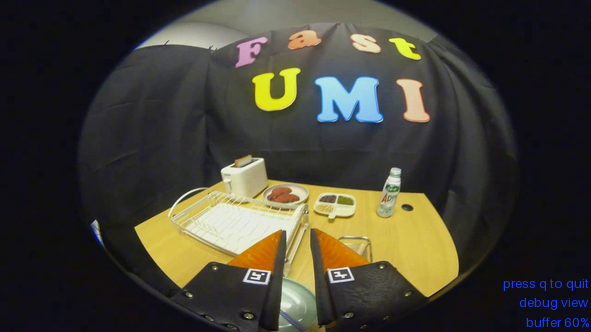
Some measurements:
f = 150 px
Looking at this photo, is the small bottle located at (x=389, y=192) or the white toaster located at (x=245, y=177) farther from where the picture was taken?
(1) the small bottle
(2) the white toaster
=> 2
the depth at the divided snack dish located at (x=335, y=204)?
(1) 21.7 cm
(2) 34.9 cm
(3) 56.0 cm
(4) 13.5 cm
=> 3
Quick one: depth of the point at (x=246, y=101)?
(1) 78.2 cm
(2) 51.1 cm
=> 1
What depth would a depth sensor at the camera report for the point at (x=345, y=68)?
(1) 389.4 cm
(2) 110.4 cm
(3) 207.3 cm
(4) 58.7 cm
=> 4
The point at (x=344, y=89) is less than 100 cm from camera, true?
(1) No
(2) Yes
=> 2
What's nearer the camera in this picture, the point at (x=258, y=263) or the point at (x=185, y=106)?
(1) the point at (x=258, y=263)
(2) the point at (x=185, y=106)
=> 1
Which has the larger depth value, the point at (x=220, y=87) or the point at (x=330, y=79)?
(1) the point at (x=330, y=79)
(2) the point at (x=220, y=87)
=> 2
